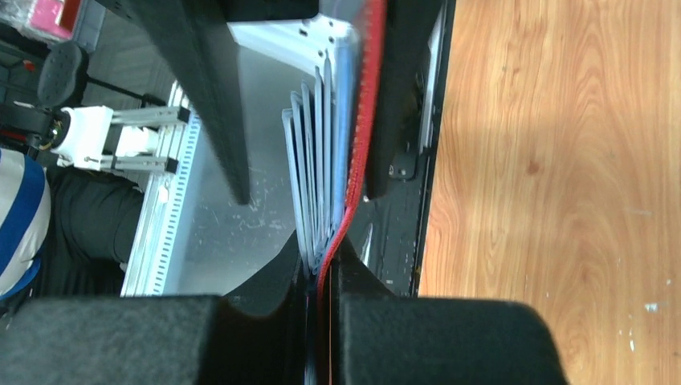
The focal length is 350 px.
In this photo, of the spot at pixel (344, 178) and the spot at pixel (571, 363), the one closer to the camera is the spot at pixel (344, 178).
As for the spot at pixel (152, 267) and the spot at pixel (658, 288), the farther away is the spot at pixel (152, 267).
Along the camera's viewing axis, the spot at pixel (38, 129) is 29 inches out.
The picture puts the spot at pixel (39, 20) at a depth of 101 inches.
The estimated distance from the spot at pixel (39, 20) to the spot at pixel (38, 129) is 105 inches.
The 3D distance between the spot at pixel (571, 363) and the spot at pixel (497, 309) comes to 16 inches.
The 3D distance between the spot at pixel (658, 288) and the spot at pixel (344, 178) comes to 16 inches.
